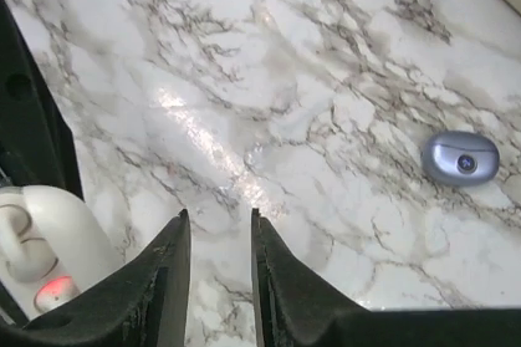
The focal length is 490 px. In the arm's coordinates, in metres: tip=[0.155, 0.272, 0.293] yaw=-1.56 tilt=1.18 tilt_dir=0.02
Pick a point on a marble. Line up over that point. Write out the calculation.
Marble: at (243, 55)
Where the gripper would land: (245, 288)
Gap right in the image ≈ 0.001 m
Gap up in the image ≈ 0.221 m
Image right, in the arm's axes = (cos(yaw), sin(yaw)) = (cos(-1.56), sin(-1.56)) = (0.011, -1.000)
Image up, in the arm's axes = (-sin(yaw), cos(yaw)) = (1.000, 0.011)
Move = gap right · image right + gap up · image up = 0.001 · (0.011, -1.000) + 0.221 · (1.000, 0.011) = (0.221, 0.001) m
Goal = tip + move = (0.155, 0.272) + (0.221, 0.001) = (0.376, 0.273) m
Length of the move = √(0.221² + 0.001²) = 0.221 m
Lined up already (within 0.02 m)? 0.221 ≥ 0.02, so no
